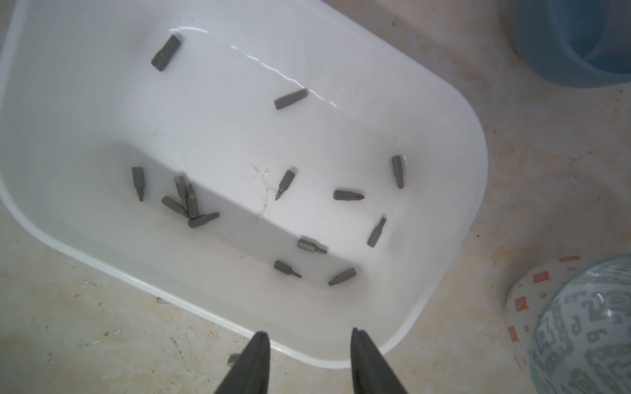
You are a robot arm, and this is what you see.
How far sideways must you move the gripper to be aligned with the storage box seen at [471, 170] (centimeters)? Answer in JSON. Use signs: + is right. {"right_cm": 8.7}
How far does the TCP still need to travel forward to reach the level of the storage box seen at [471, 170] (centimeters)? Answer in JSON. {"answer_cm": 5.5}
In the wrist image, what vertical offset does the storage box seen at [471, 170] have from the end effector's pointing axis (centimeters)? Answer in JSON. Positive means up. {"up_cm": 5.0}
